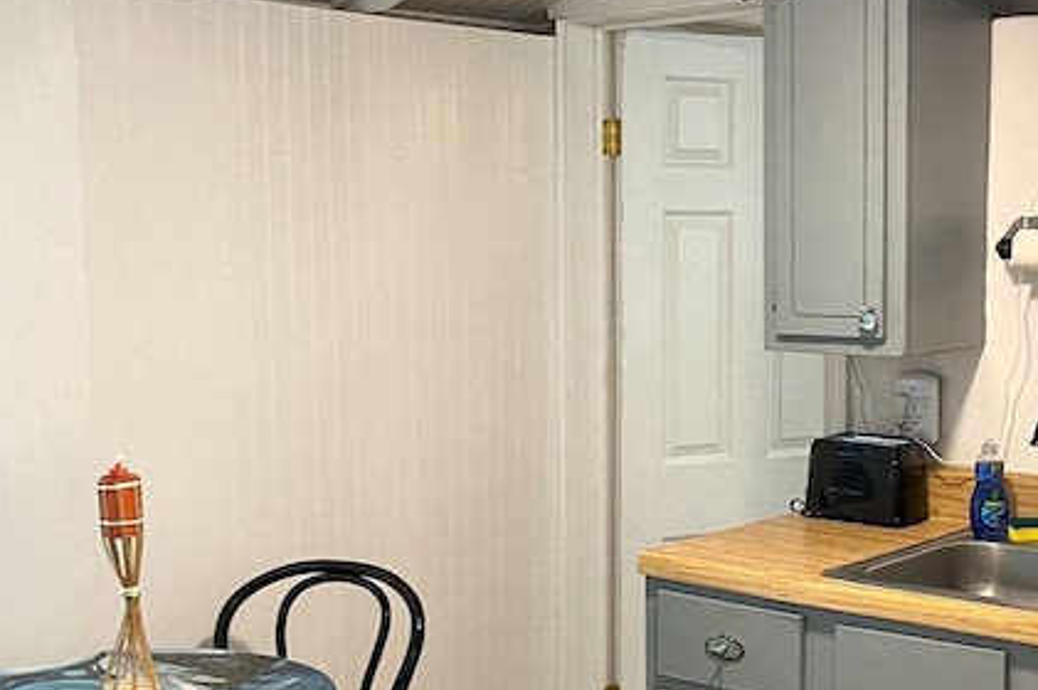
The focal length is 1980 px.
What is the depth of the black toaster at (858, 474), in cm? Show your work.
Endpoints: (805, 480), (928, 480)
Real span ≈ 24.8 cm
Span in pixels = 928 - 805 = 123 px
Depth = focal length · real span / span in pixels = 1980 · 24.8 / 123 = 399.2 cm
